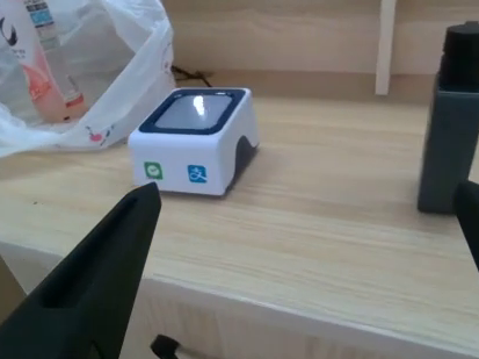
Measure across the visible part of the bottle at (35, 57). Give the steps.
Actual span ≈ 5.6 cm
Edge pixels: (21, 64), (60, 48)
Span in the image = √((60 − 21)² + (64 − 48)²) = 42 px
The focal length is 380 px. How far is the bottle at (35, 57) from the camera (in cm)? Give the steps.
Depth = focal length × actual span ÷ span in the image = 380 × 5.6 ÷ 42 = 50.7 cm
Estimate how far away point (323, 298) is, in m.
0.265
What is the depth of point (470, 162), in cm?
28.3
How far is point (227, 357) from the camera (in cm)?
31.8
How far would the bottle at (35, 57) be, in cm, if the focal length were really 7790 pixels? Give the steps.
Depth = focal length × actual span ÷ span in the image = 7790 × 5.6 ÷ 42 = 1038.7 cm
